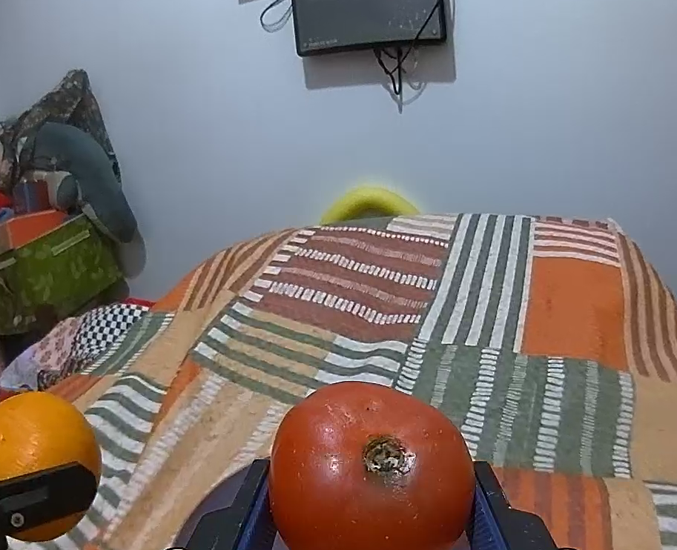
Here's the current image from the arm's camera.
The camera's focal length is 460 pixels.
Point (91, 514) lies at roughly 293 mm from the camera.
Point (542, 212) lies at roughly 1193 mm from the camera.
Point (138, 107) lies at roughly 1401 mm from the camera.
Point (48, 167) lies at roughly 1358 mm from the camera.
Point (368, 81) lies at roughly 1193 mm from the camera.
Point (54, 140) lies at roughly 1340 mm from the camera.
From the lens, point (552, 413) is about 348 mm away.
